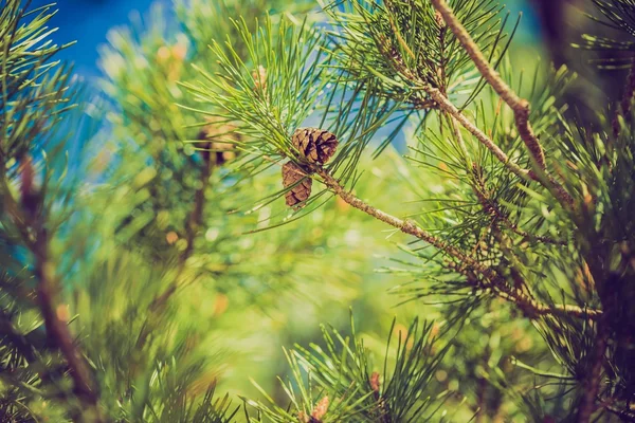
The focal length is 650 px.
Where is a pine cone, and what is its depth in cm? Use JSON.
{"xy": [297, 187], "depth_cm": 58.9}
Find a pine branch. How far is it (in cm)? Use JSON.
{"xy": [461, 258], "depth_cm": 58.2}
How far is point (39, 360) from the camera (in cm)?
46.4
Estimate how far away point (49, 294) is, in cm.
44.4
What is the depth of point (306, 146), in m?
0.559
